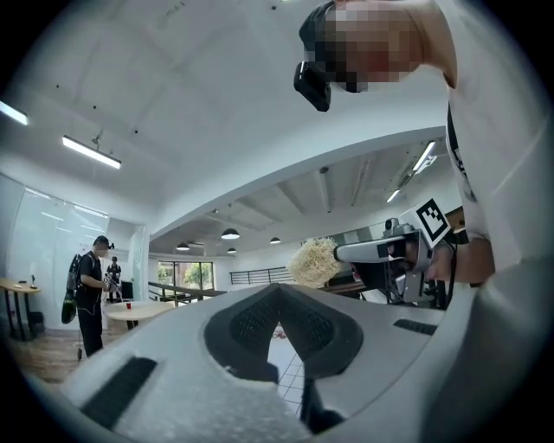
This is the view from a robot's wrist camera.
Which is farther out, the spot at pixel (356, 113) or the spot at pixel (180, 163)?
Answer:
the spot at pixel (180, 163)
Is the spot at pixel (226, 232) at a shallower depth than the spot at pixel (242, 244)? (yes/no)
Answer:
yes
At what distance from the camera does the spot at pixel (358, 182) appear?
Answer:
about 4.13 meters
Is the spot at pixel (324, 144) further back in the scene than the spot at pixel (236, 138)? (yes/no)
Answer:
no
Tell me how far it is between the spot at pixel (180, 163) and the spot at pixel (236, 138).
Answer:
about 1.90 meters
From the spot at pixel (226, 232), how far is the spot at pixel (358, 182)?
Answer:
about 4.68 meters
